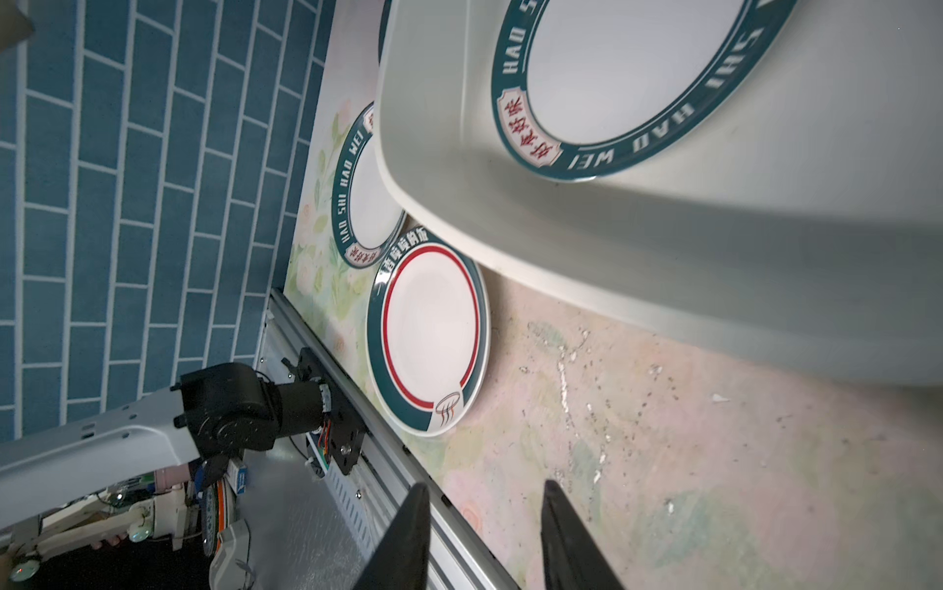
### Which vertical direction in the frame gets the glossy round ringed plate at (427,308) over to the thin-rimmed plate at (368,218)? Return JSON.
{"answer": "up"}

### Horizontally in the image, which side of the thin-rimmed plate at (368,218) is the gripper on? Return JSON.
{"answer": "right"}

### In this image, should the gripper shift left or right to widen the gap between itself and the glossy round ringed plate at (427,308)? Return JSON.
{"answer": "right"}

